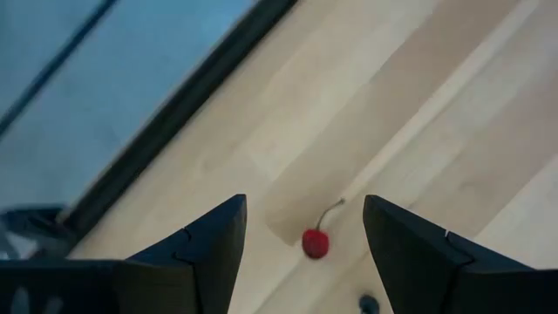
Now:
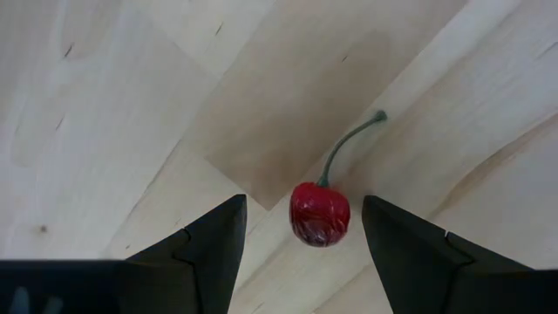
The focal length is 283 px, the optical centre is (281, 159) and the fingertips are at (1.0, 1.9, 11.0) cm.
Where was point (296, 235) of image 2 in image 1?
[304, 255]
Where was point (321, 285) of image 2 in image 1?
[320, 285]
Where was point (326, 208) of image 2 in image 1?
[319, 240]
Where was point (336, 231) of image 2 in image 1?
[324, 251]
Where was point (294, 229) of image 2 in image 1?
[304, 252]
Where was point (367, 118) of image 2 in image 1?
[337, 201]
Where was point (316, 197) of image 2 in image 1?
[316, 235]
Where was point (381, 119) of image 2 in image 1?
[343, 201]
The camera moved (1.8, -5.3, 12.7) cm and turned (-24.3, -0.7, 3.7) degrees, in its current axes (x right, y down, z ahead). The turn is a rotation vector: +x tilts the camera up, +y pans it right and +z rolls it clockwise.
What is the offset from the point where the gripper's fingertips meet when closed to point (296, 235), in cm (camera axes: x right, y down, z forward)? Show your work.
In image 1: (304, 255)
Lens distortion: small
Without the rotation = (304, 255) rotated by (24.3, 0.7, -3.7) degrees = (308, 130)
Parallax in y = 130 - 235 = -105 px
Pixels from centre = 130 - 159 = -29 px
Depth = (focal length · move down - pixels from centre · move ahead) / parallax = (283 · (-5.3) - (-29) · 12.7) / (-105) = (-1499.9 - (-368.3)) / (-105) = -1131.6 / (-105) = 10.8 cm
Right of the camera = (x - centre x) · depth / focal length = (296 - 281) · 10.8 / 283 = 0.6 cm
Down from the camera = (y - centre y) · depth / focal length = (235 - 159) · 10.8 / 283 = 2.9 cm
From the fingertips = (right, down, depth) - fingertips = (0.6, 2.9, 10.8) - (1.0, 1.9, 11.0) = (-0.4, 1.0, -0.2) cm
Is that point where the fingertips would close? yes
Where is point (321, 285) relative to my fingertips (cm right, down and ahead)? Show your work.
In image 1: (320, 285)
Lens distortion: small
Without the rotation = (320, 285) rotated by (24.3, 0.7, -3.7) degrees = (324, 155)
Parallax in y = 155 - 285 = -130 px
Pixels from centre = 155 - 159 = -4 px
Depth = (focal length · move down - pixels from centre · move ahead) / parallax = (283 · (-5.3) - (-4) · 12.7) / (-130) = (-1499.9 - (-50.8)) / (-130) = -1449.1 / (-130) = 11.1 cm
Right of the camera = (x - centre x) · depth / focal length = (321 - 281) · 11.1 / 283 = 1.6 cm
Down from the camera = (y - centre y) · depth / focal length = (285 - 159) · 11.1 / 283 = 4.9 cm
From the fingertips = (right, down, depth) - fingertips = (1.6, 4.9, 11.1) - (1.0, 1.9, 11.0) = (0.6, 3.0, 0.1) cm
Is that point where the fingertips would close? no
